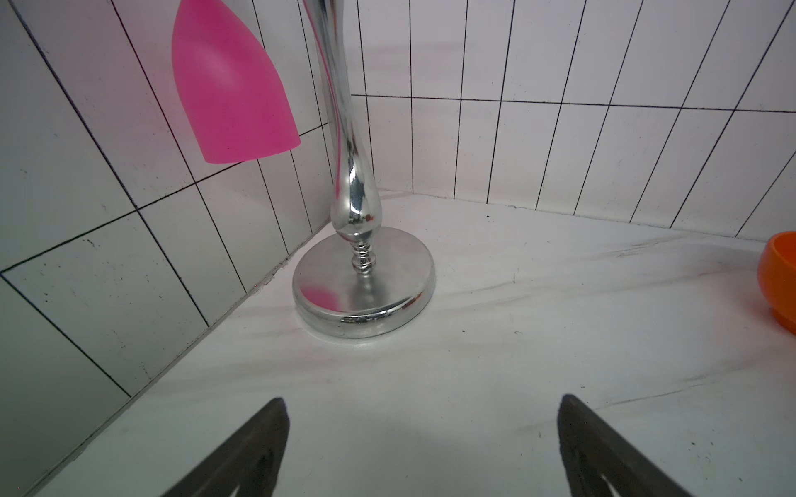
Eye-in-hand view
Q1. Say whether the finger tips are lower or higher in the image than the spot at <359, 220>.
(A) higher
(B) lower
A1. B

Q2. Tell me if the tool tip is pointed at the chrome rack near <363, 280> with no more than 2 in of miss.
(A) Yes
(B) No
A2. B

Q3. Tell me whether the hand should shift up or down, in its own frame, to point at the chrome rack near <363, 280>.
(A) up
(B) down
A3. B

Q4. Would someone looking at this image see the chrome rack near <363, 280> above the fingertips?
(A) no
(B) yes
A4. B

